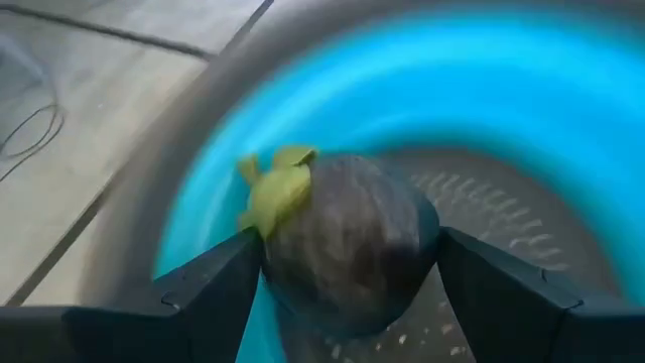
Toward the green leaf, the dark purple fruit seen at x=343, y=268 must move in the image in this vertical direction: up.
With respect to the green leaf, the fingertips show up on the right side of the frame.
